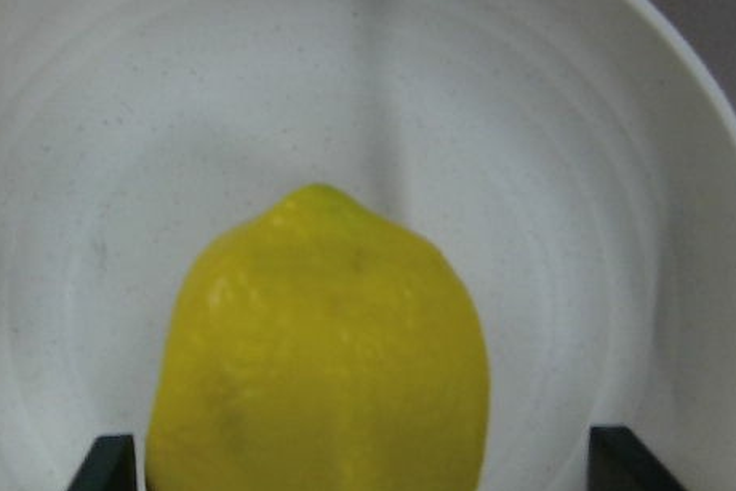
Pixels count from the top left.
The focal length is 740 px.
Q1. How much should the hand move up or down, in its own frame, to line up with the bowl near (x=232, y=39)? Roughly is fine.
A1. 0.09 m up

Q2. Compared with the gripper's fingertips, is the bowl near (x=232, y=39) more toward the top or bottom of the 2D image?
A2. top

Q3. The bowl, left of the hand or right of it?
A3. left

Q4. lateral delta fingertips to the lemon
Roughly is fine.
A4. 0.01 m to the left

